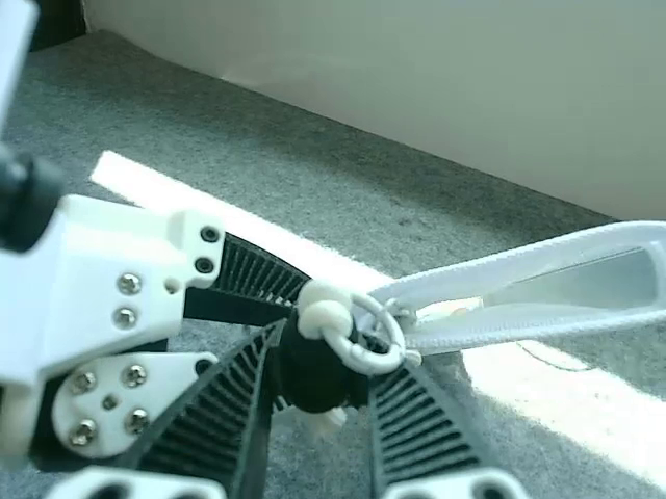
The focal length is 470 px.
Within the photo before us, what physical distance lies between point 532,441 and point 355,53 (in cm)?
42.3

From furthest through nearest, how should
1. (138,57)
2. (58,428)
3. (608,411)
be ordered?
(138,57) → (608,411) → (58,428)

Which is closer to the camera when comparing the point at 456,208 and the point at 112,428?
the point at 112,428

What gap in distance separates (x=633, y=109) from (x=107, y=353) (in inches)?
18.42

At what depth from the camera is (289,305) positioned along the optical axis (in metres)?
0.16

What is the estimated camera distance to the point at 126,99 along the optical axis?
1.877ft

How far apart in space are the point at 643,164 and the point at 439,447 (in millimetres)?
462

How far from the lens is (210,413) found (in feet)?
0.30

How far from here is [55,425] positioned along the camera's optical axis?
10.7 centimetres

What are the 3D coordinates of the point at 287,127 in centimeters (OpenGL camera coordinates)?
(-6.9, 14.8, -56.5)

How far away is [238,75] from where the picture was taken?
622 millimetres

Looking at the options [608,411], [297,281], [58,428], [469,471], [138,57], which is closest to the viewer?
[469,471]

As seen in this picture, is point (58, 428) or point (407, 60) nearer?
point (58, 428)

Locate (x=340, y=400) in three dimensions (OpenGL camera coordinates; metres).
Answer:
(-0.001, -0.037, -0.116)

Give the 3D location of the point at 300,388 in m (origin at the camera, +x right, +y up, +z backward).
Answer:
(-0.011, -0.033, -0.111)

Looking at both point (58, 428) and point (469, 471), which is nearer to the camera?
point (469, 471)

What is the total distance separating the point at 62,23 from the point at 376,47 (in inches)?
19.58

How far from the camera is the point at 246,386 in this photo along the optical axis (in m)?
0.10

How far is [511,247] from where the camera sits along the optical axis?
0.44 m

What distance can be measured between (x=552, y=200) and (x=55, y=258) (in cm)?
49.1

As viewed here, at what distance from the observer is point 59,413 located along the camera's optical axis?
4.22 inches

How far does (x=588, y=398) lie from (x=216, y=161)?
0.40 m

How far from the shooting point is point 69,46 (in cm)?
66.7
